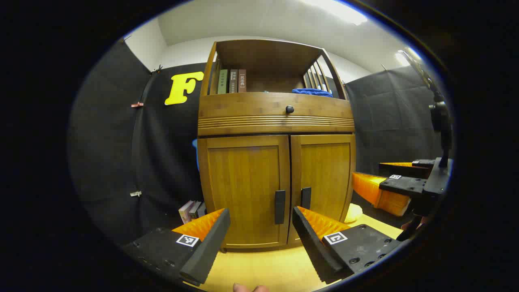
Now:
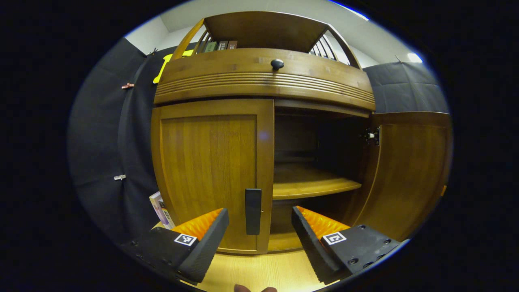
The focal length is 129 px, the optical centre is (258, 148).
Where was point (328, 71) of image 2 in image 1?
[321, 109]
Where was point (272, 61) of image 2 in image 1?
[286, 107]
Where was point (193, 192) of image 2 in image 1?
[235, 199]
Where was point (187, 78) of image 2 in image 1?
[225, 117]
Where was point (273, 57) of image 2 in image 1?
[285, 101]
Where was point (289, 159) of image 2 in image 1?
hidden
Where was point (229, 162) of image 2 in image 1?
[262, 176]
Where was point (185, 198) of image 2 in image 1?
[227, 205]
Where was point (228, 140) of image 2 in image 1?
[261, 162]
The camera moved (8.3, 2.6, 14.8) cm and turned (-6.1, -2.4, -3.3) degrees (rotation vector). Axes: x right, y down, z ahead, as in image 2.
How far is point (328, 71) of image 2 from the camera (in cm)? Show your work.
In image 1: (321, 109)
Lens distortion: too large to triangulate
Depth by eye: about 22.6 cm
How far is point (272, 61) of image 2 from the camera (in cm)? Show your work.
In image 1: (286, 107)
Lens distortion: too large to triangulate
Depth by eye: about 21.0 cm
